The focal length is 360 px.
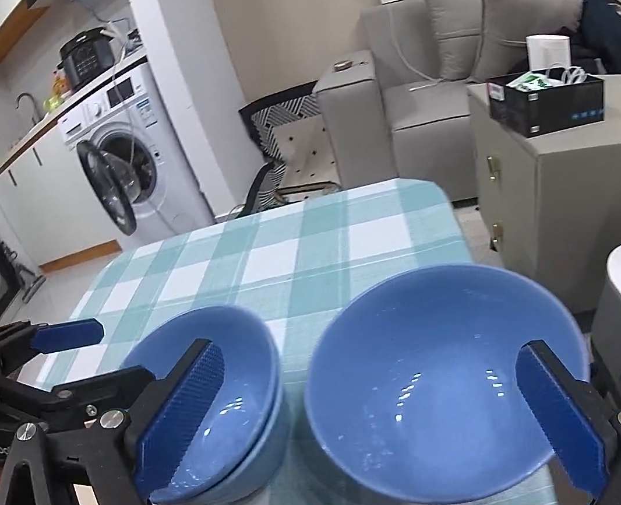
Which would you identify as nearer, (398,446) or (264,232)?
(398,446)

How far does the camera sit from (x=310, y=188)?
1.671 meters

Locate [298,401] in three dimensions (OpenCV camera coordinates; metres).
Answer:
(-0.014, 0.133, 0.303)

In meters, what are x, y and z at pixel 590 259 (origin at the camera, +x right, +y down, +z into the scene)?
(0.487, 0.016, 0.485)

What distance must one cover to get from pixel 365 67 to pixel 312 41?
703mm

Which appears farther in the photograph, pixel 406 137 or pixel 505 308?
pixel 406 137

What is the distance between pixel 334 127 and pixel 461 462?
0.994 metres

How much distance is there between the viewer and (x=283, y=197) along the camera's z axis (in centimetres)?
168.4

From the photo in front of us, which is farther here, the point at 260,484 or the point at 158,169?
the point at 158,169

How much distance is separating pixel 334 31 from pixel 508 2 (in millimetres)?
894

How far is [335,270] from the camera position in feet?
1.413

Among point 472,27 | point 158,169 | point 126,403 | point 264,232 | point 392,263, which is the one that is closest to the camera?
point 126,403

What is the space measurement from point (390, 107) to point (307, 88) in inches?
26.41

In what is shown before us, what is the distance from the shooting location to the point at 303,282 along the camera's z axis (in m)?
0.434

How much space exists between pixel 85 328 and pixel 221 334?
0.118m

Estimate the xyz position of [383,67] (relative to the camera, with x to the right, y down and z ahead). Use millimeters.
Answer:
(307, -841, 1448)

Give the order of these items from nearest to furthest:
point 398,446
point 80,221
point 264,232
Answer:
point 398,446
point 264,232
point 80,221

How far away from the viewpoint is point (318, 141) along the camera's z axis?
1869mm

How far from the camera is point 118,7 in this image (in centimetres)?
149.1

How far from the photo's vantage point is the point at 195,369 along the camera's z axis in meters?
0.100

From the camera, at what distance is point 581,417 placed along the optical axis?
60mm

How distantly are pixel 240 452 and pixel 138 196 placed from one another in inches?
61.06

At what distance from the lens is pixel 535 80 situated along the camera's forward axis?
44.9 centimetres
